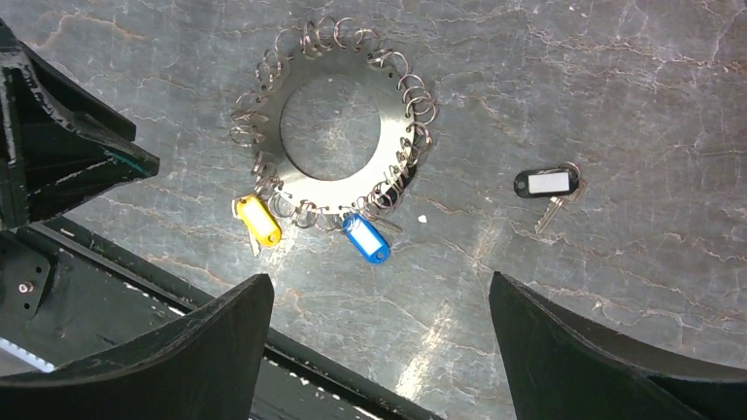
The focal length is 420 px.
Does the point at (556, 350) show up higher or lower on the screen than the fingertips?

lower

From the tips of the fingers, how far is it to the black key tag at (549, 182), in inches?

9 in

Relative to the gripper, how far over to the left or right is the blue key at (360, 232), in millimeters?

18 mm to the left

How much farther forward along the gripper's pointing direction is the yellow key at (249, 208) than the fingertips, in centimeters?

17 cm

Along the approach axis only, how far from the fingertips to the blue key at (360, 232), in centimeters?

14 cm

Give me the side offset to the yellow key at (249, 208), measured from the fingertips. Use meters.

0.11 m to the left

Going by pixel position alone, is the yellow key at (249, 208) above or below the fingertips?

above

